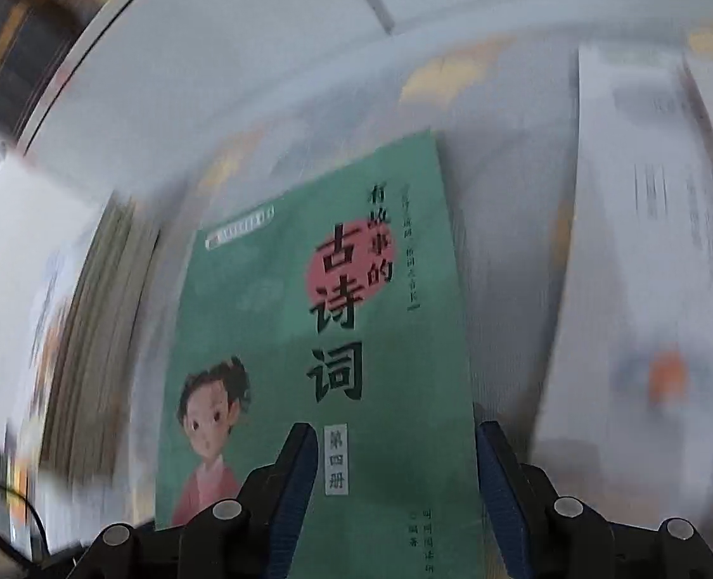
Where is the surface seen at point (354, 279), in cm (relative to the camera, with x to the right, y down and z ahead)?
(-0.1, -0.4, 15.9)

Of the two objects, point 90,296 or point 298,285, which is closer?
point 298,285

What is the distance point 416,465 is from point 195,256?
0.189 m

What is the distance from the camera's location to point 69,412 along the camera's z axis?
193mm

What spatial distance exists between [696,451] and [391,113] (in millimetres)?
217

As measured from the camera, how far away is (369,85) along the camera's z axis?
0.793 ft

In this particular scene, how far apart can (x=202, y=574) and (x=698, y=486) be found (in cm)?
12.6

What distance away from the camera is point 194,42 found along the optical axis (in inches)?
11.01

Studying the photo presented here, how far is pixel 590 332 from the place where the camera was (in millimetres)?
106

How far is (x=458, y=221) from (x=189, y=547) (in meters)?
0.142

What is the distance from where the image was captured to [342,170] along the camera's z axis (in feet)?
0.648

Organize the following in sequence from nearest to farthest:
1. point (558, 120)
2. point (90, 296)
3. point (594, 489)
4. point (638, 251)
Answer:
point (594, 489) < point (638, 251) < point (558, 120) < point (90, 296)

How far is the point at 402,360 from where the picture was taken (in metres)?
0.132

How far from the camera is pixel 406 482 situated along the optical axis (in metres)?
0.112

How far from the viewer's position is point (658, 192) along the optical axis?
0.361 feet

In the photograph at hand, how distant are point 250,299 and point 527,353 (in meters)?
0.129

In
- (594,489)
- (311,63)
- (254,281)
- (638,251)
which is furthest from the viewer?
(311,63)

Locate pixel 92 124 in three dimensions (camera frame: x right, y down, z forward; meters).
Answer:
(-0.308, -0.200, 0.350)

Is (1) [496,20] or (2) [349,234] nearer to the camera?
(2) [349,234]

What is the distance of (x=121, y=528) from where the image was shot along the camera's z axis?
0.211ft

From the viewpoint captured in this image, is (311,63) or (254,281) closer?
(254,281)

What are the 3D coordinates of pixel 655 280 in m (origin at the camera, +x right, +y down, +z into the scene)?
(0.095, -0.006, 0.100)

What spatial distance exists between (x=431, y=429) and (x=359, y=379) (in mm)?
33
